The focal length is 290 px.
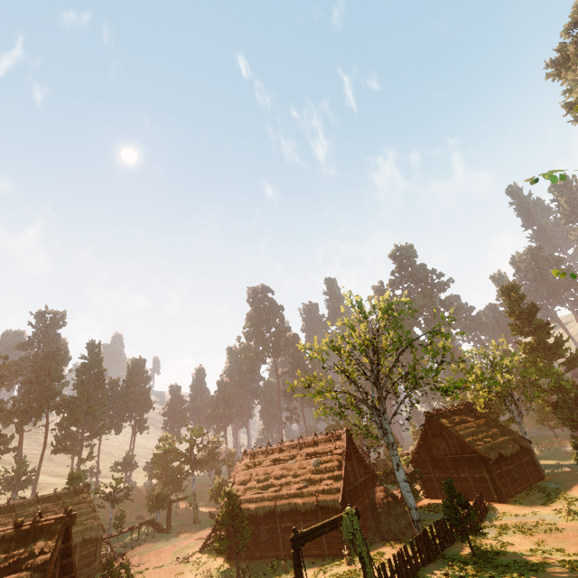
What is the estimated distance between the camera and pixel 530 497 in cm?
2486

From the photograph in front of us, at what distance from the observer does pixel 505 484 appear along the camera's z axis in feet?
85.9

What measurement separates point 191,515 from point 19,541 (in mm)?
42678

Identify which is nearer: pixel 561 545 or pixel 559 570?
pixel 559 570

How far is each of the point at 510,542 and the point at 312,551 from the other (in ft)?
43.8

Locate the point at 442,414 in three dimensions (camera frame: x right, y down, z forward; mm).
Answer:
(16684, 13552, 31312)

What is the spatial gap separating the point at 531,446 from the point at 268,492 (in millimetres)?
29412

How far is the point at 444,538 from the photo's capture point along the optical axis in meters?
17.6

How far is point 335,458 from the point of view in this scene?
82.3ft

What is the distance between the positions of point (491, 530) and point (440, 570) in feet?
29.0

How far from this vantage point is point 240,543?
74.8ft

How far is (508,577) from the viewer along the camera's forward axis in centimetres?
1290

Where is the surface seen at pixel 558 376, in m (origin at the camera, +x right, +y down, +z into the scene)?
(31.16, 10.07, 33.41)

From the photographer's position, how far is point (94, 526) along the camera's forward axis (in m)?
30.7

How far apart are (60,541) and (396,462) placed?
62.9 ft

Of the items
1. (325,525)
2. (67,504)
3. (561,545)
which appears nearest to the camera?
(325,525)

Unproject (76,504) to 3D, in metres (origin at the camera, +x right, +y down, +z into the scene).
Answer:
(-23.53, 23.83, 31.97)

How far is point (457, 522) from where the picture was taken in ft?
53.0

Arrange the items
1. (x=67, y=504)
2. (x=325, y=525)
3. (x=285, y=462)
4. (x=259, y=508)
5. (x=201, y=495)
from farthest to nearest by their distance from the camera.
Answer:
(x=201, y=495) → (x=67, y=504) → (x=285, y=462) → (x=259, y=508) → (x=325, y=525)

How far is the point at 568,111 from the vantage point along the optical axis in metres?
61.5

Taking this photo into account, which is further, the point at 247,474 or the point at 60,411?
the point at 60,411

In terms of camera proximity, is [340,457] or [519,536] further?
[340,457]

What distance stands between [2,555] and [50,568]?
2.40 metres
